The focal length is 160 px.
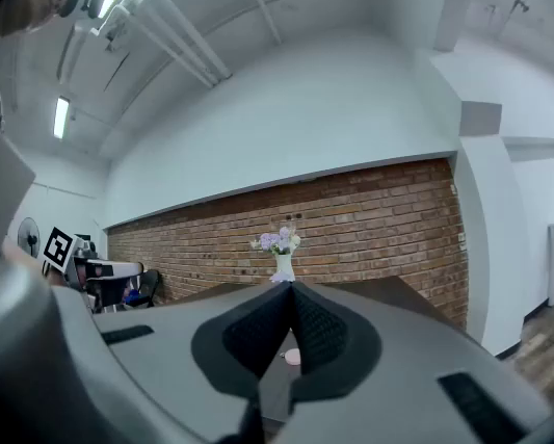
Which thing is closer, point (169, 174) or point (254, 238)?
point (254, 238)

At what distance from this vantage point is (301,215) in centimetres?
99.5

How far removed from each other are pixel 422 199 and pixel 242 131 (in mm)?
1322

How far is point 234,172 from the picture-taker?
107.3 cm

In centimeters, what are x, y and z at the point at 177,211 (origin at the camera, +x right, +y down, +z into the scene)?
(-104.5, -9.1, 151.2)

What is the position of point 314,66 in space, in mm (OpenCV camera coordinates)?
(279, -1246, 885)

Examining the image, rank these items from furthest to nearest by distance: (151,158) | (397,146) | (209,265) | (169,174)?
1. (151,158)
2. (169,174)
3. (209,265)
4. (397,146)

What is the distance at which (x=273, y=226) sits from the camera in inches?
42.00

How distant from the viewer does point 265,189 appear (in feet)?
3.65

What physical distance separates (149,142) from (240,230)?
82.52 inches

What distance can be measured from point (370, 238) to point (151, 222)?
7.664 ft

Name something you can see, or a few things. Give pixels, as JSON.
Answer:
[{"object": "tape measure", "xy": [291, 357]}]

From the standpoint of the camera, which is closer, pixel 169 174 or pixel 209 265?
pixel 209 265

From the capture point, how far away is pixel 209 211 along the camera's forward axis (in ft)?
4.32

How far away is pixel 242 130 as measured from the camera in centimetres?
108.3

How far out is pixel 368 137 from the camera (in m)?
0.73

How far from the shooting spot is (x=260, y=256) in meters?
1.09

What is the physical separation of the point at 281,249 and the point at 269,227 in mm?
431
